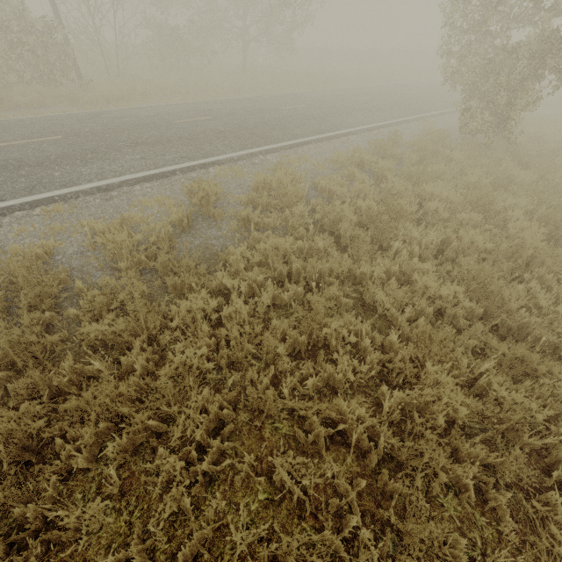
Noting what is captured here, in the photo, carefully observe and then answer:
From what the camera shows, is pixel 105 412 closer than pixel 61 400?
Yes

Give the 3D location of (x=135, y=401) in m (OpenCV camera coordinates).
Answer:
(-1.61, 1.34, 3.11)

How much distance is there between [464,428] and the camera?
315 cm

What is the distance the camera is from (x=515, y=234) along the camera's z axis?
5223 millimetres

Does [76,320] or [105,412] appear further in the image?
[76,320]

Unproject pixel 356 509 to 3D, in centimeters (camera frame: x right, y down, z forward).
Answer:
(65, 196, 241)

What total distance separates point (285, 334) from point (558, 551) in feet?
9.38

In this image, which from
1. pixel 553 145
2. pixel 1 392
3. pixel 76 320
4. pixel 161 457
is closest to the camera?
pixel 161 457

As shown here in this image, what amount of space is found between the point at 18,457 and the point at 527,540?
182 inches

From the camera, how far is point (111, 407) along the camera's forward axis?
2.74 m

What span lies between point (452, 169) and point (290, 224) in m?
6.30

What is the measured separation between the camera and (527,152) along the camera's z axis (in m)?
9.06

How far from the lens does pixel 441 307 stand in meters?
4.52

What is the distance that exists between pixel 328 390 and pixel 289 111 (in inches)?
485

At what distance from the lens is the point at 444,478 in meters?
2.26

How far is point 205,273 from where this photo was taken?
4.60m

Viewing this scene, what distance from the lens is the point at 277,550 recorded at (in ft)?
7.70

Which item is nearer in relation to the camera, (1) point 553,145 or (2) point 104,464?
(2) point 104,464

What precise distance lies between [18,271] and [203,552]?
3727 millimetres

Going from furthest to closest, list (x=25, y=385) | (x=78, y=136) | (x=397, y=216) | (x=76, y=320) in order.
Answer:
(x=78, y=136), (x=397, y=216), (x=76, y=320), (x=25, y=385)

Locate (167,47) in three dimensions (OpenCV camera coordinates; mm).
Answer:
(-8081, -16568, 19969)

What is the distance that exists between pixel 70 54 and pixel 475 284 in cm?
1893
